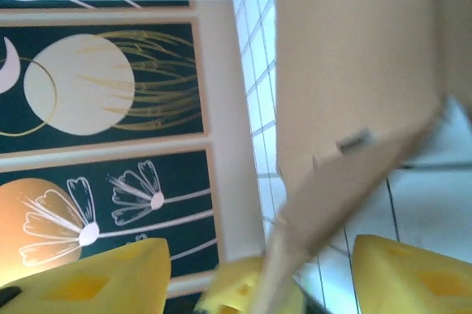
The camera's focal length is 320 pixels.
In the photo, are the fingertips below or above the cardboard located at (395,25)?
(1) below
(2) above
(1)
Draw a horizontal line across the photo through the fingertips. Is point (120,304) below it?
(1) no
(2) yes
(2)
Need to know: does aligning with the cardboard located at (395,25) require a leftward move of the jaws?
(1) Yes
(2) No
(2)
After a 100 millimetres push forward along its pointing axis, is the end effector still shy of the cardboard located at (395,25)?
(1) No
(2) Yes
(2)
